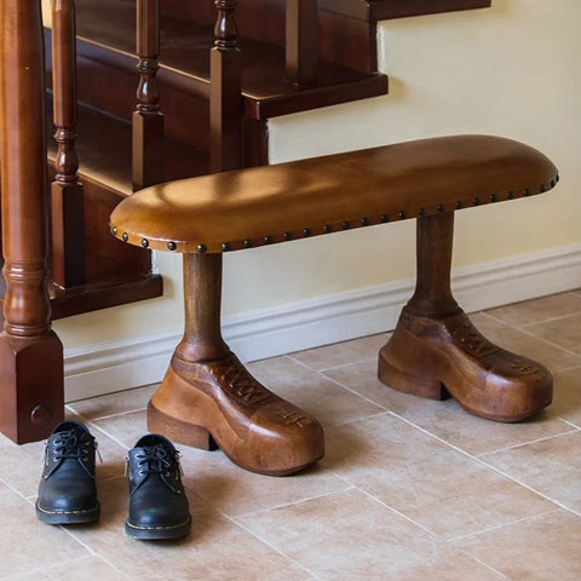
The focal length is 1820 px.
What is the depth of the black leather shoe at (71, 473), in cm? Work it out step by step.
Edges: (63, 421), (68, 525)
Real size across the line of sight ~ 18.6 cm
Size in the image = sqrt((68 - 63)**2 + (525 - 421)**2) = 104 px
Distance from the camera = focal length * real size / size in the image = 1820 * 18.6 / 104 = 325.5 cm
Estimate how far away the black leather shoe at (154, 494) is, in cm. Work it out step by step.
Edges: (158, 434), (158, 541)
Real size across the line of sight ~ 18.8 cm
Size in the image = 541 - 434 = 107 px
Distance from the camera = focal length * real size / size in the image = 1820 * 18.8 / 107 = 319.8 cm
